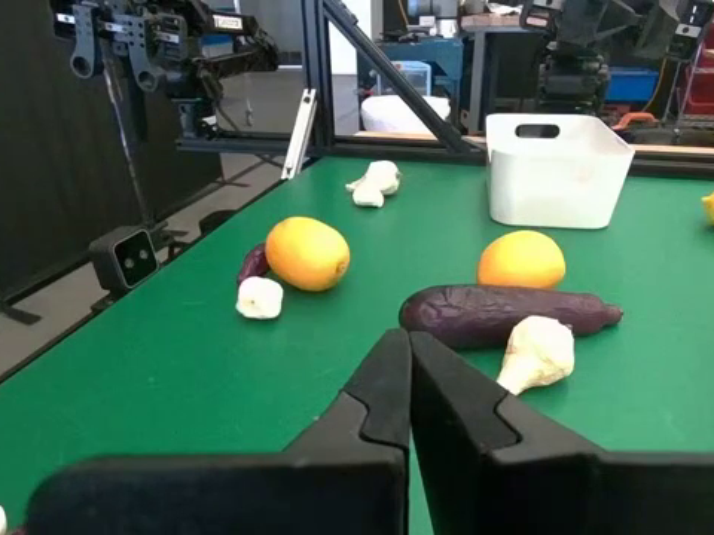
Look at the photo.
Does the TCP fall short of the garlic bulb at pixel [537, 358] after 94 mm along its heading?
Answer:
Yes
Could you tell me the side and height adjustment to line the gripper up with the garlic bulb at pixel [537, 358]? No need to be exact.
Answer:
Depth aside, aligning with the garlic bulb at pixel [537, 358] needs a move of 92 mm to the right and 94 mm down.
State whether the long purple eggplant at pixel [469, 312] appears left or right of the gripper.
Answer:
Horizontally, the long purple eggplant at pixel [469, 312] is offset from the gripper to the right.
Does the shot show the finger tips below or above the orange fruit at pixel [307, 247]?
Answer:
The finger tips appear below the orange fruit at pixel [307, 247] in the shot.
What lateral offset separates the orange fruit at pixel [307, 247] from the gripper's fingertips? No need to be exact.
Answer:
To line the gripper up with the orange fruit at pixel [307, 247], it needs to move 55 mm to the left.
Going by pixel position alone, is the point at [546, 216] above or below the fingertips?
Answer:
In the photo, the point at [546, 216] is above the fingertips.
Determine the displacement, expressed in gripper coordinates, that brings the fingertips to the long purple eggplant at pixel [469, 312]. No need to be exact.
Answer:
The TCP reaches the long purple eggplant at pixel [469, 312] after a tool-frame translation of 59 mm to the right, 83 mm down and 191 mm forward.
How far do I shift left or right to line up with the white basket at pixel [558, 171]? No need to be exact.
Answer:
The arm's lateral step to align the jaws with the white basket at pixel [558, 171] is 182 mm to the right.
